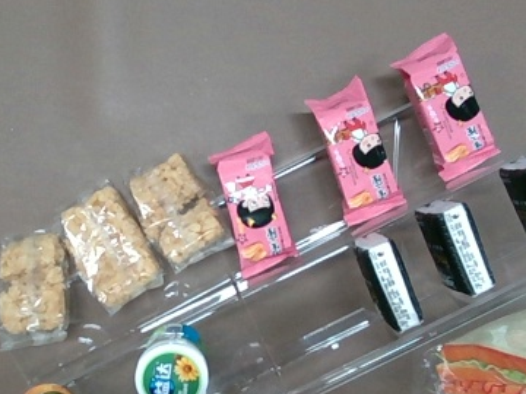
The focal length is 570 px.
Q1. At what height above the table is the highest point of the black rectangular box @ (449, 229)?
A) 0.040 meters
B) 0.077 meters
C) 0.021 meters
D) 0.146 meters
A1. D)

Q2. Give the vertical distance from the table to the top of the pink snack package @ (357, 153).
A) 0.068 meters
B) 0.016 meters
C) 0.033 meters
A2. A)

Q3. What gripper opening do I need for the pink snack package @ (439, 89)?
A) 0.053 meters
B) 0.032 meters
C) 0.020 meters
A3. A)

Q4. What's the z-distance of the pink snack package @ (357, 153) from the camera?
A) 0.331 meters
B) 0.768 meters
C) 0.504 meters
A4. C)

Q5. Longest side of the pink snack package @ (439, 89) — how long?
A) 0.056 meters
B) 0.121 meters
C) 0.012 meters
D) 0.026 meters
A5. B)

